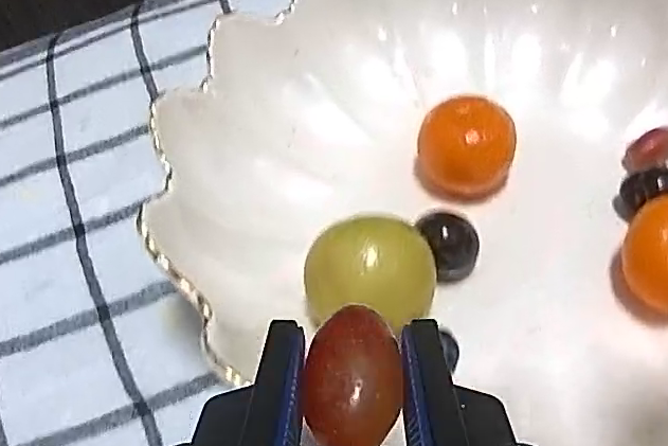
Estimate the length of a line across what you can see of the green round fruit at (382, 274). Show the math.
Actual size: about 4.6 cm
Endpoints: (304, 274), (436, 274)
Apparent size = 436 - 304 = 132 px
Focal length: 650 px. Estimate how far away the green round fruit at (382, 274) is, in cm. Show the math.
Depth = focal length * actual size / apparent size = 650 * 4.6 / 132 = 22.7 cm
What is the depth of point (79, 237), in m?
0.29
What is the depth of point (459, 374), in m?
0.23
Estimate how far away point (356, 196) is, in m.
0.30
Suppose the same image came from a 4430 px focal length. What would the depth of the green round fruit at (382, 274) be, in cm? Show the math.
Depth = focal length * actual size / apparent size = 4430 * 4.6 / 132 = 154.4 cm
